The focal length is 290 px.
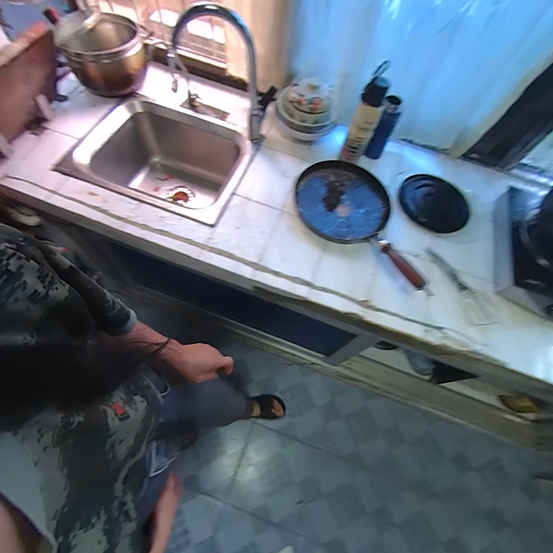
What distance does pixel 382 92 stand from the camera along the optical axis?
730 mm

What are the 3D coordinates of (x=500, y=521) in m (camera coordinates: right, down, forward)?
(0.850, 0.930, 1.100)

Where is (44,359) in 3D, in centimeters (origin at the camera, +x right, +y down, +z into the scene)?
(-17.5, 6.3, 21.9)

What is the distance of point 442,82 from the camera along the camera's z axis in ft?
2.63

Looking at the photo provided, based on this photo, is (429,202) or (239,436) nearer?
(429,202)

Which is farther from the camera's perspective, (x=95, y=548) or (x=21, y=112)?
(x=21, y=112)

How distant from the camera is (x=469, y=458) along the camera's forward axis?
119.7 centimetres

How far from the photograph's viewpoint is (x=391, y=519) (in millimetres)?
1099

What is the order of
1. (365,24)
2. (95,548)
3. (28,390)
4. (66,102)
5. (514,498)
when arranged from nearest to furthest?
(28,390) → (95,548) → (365,24) → (66,102) → (514,498)

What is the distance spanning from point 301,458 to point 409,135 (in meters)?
1.25

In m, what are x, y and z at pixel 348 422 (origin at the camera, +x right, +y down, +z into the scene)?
(0.303, 0.616, 1.224)

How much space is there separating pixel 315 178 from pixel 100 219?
0.60 meters

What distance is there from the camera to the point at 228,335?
4.251 feet

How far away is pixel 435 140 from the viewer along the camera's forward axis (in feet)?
3.02

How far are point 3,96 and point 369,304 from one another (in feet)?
3.38

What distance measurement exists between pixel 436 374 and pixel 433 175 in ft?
2.73

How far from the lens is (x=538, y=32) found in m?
0.67

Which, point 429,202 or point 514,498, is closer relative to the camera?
point 429,202

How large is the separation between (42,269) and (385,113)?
2.813ft

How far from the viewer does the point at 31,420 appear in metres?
0.20

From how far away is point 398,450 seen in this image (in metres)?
1.20

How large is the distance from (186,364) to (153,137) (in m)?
0.83

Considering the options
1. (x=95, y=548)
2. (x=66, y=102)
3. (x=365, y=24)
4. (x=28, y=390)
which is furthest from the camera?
(x=66, y=102)
